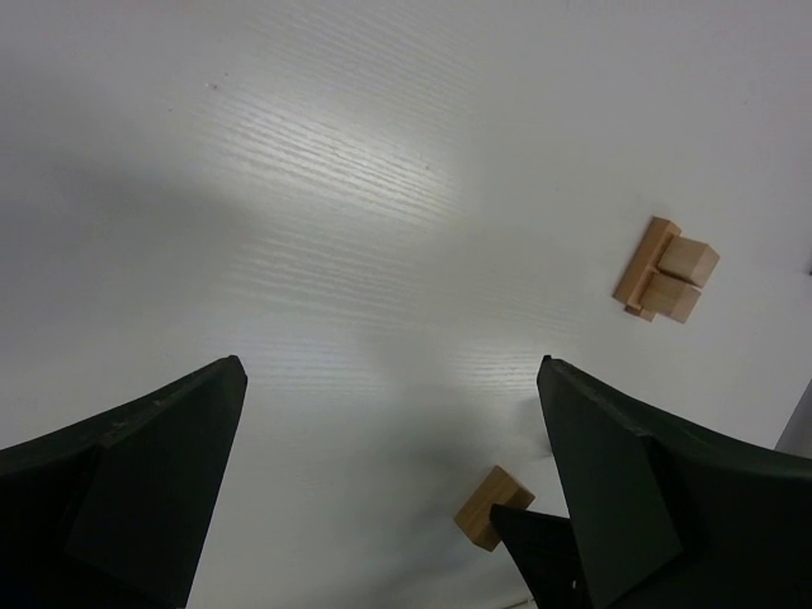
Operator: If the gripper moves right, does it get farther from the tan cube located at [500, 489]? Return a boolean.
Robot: False
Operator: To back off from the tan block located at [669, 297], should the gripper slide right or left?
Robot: Left
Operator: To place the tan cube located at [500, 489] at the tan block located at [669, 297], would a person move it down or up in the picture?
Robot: Up
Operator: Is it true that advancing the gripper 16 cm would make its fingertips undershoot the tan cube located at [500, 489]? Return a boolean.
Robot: False
